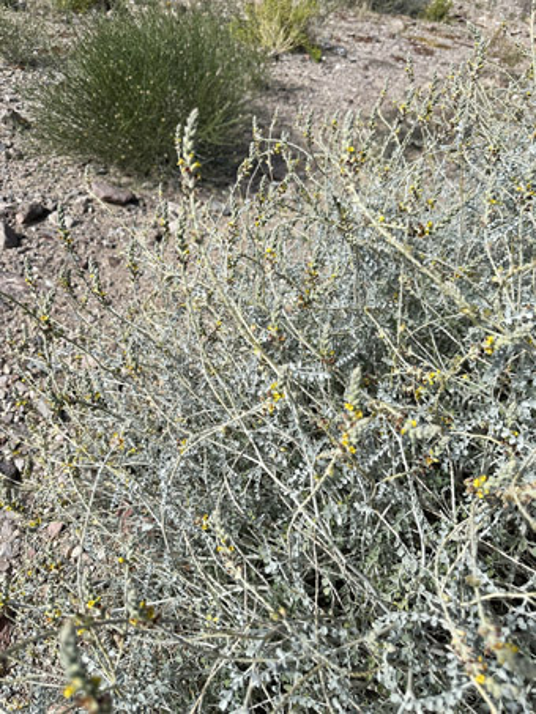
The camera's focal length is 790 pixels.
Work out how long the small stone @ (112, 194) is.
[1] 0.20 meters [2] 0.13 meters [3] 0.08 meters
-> [2]
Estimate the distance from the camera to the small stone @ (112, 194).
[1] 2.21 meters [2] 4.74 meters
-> [1]
